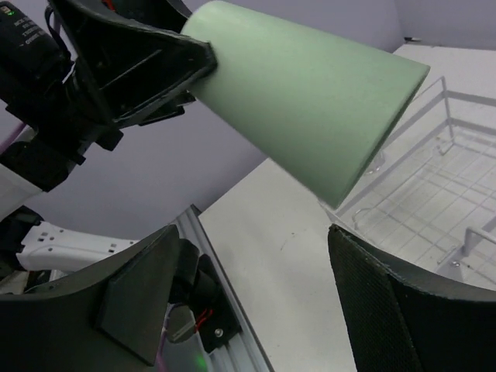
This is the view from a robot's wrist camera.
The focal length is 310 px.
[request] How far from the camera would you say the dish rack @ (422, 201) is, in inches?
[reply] about 18.7 in
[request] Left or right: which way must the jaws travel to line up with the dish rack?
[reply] right
